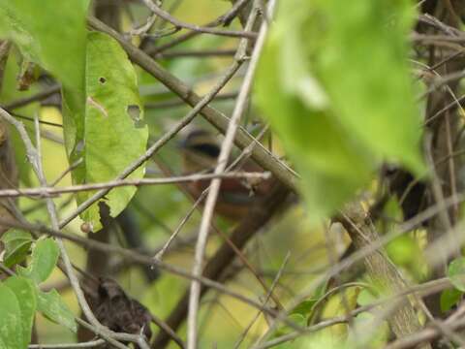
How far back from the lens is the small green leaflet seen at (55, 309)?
~23.7 inches
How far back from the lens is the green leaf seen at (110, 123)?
~25.9 inches
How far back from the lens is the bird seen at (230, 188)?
~46.5 inches
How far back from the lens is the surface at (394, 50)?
~18.4 inches
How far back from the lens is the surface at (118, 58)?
~25.6 inches
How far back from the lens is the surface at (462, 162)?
~32.3 inches
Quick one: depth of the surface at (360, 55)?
~18.2 inches
